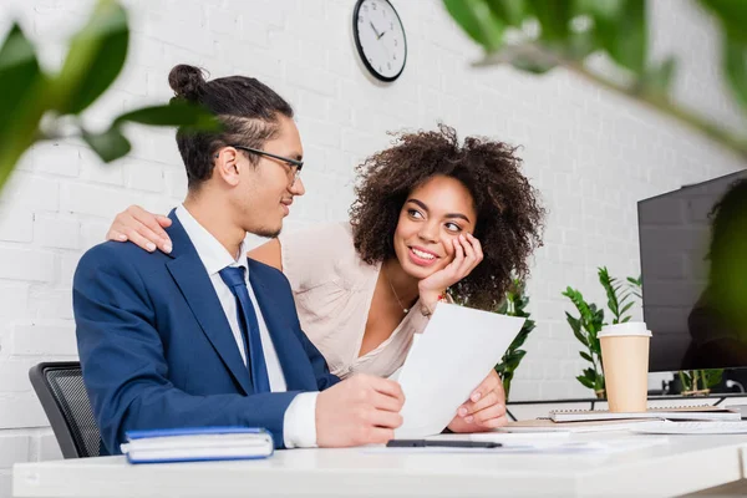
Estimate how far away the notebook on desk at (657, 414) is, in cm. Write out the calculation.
Endpoints: (550, 415), (740, 413)
Physical span ≈ 33.8 cm
Span in pixels = √((740 - 550)² + (415 - 413)²) = 190 px
Focal length ≈ 910 px
Distance = focal length × physical span / span in pixels = 910 × 33.8 / 190 = 161.9 cm
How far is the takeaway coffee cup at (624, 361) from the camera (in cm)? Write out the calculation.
Endpoints: (623, 322), (636, 412)
Physical span ≈ 17.9 cm
Span in pixels = √((636 - 623)² + (412 - 322)²) = 91 px
Distance = focal length × physical span / span in pixels = 910 × 17.9 / 91 = 179.0 cm
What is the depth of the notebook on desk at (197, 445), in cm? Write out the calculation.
Endpoints: (120, 448), (273, 441)
Physical span ≈ 15.8 cm
Span in pixels = √((273 - 120)² + (448 - 441)²) = 153 px
Distance = focal length × physical span / span in pixels = 910 × 15.8 / 153 = 94.0 cm
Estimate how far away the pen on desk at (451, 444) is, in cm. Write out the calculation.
Endpoints: (387, 443), (502, 444)
Physical span ≈ 13.1 cm
Span in pixels = √((502 - 387)² + (444 - 443)²) = 115 px
Distance = focal length × physical span / span in pixels = 910 × 13.1 / 115 = 103.7 cm
